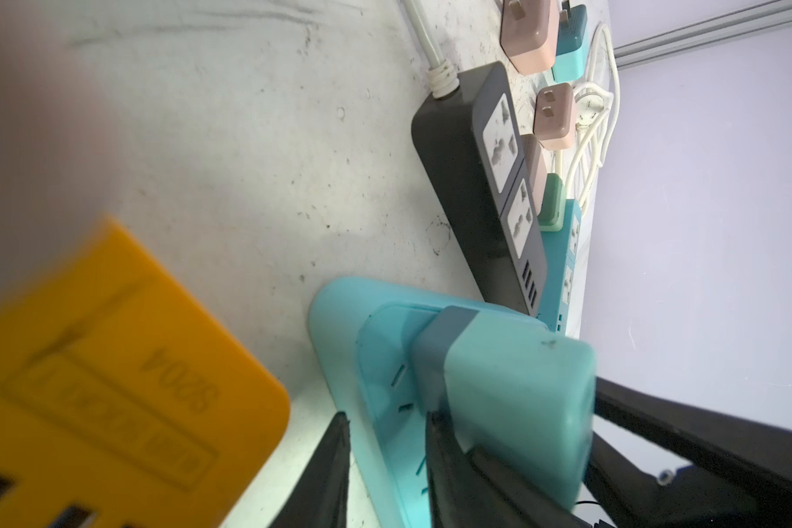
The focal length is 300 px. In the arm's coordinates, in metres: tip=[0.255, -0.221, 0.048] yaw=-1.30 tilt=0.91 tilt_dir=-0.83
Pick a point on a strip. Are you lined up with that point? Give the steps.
Strip: pixel (378, 349)
Spot straight below the gripper: (381, 427)
Gap right in the picture ≈ -0.002 m
Gap up in the picture ≈ 0.026 m
Picture right, in the arm's axes = (cos(yaw), sin(yaw)) = (cos(-1.30), sin(-1.30)) = (0.267, -0.964)
Picture up, in the arm's axes = (-sin(yaw), cos(yaw)) = (0.964, 0.267)
Move = gap right · picture right + gap up · picture up = -0.002 · (0.267, -0.964) + 0.026 · (0.964, 0.267) = (0.025, 0.009) m
Target = tip + move = (0.255, -0.221) + (0.025, 0.009) = (0.280, -0.212) m
Length of the move = √(0.025² + 0.009²) = 0.027 m
Lined up (within 0.02 m)? 0.027 ≥ 0.02, so no
